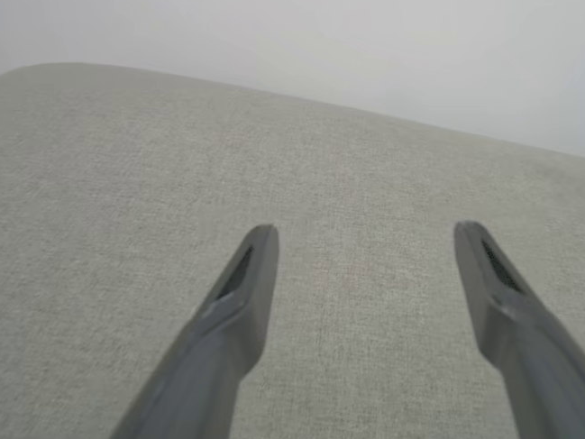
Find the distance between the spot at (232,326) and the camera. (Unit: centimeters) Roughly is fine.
Approx. 8 cm
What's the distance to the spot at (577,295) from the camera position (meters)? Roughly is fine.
Approx. 0.28 m
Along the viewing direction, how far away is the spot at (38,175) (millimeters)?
Approx. 330 mm
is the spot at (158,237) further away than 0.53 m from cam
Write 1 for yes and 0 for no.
0
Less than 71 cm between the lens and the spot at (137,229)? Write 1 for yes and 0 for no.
1
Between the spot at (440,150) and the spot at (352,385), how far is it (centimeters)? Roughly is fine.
Approx. 27 cm
